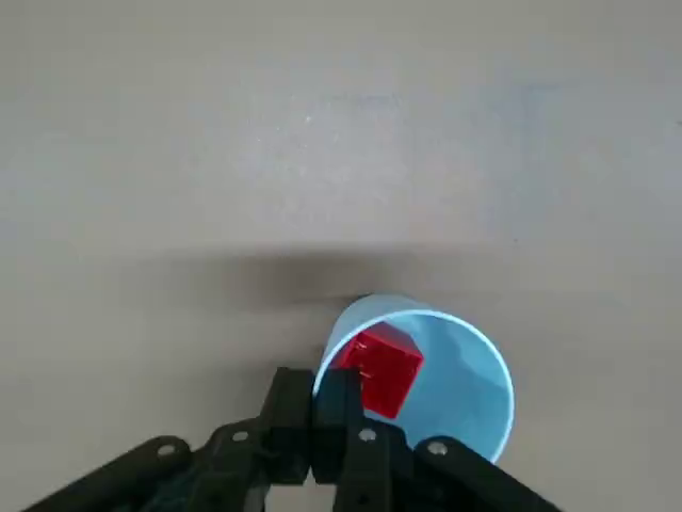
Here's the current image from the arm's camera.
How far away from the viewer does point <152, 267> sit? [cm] 22
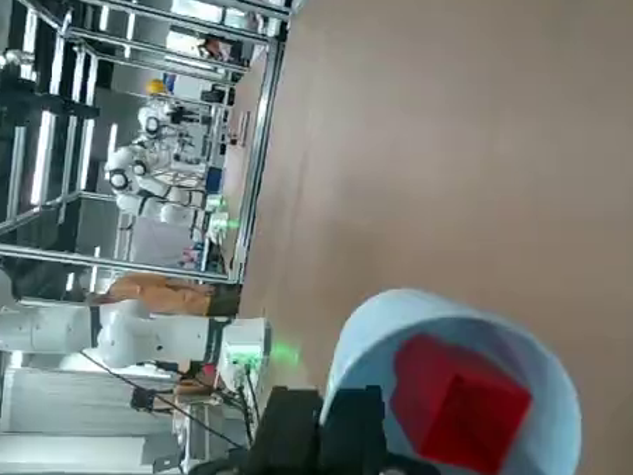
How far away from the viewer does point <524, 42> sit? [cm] 43
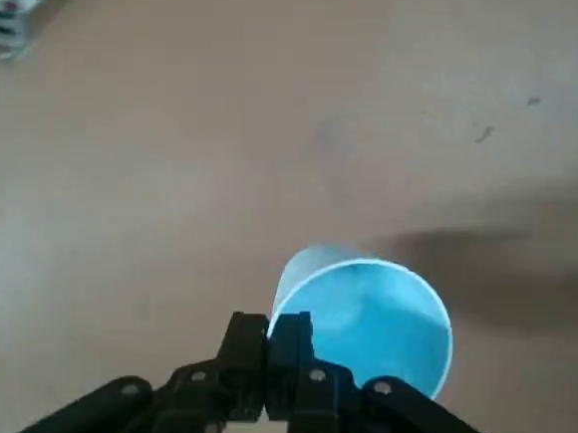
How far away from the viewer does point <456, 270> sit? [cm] 29
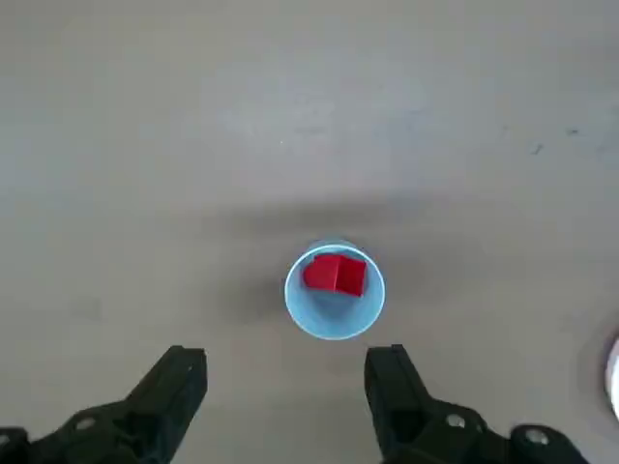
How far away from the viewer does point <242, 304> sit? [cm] 37
